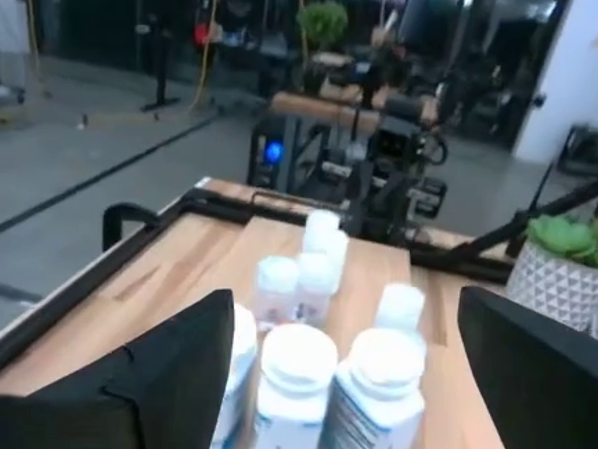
Tell me the distance from the viewpoint to the white bottles at (x=298, y=380). I need it in centimetres.

22.6

How far is the spot at pixel (x=229, y=186) from me, looking through this camera, in centimetres?

99.4

For the log: distance between the spot at pixel (x=136, y=10) and the white bottles at (x=298, y=380), in centimetres?

450.7

Camera-to-spot at pixel (x=413, y=251) range, in centimetres?

83.4

Of the spot at pixel (x=136, y=10) and the spot at pixel (x=359, y=158), which has the smaller depth?

spot at pixel (x=359, y=158)

How far from the spot at pixel (x=359, y=158) is the spot at pixel (x=413, y=251), in centimetres?

26.2

